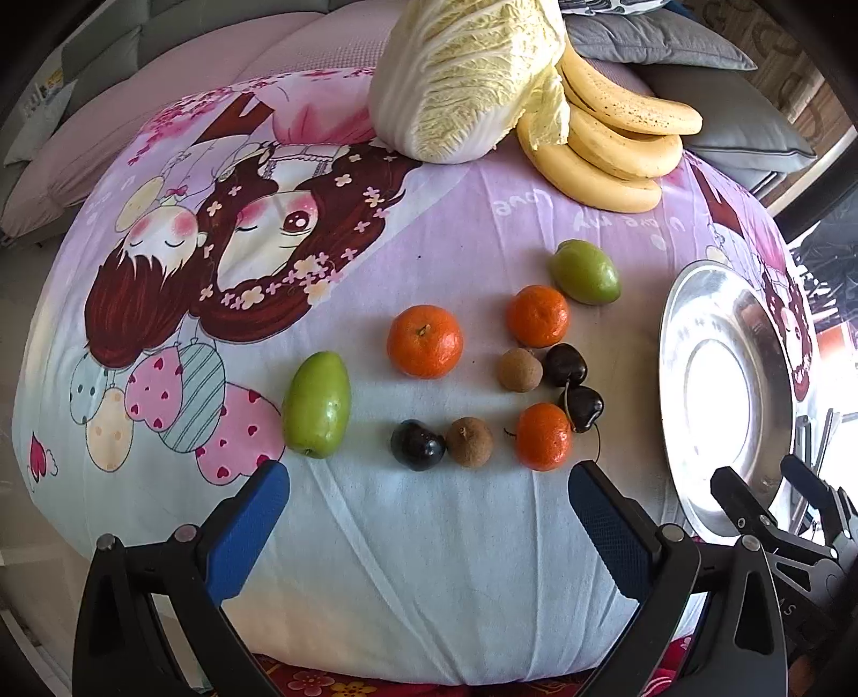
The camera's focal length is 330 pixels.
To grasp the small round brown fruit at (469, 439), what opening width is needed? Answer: Around 2.6 centimetres, I'd say.
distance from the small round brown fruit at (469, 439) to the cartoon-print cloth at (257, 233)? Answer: roughly 20.5 centimetres
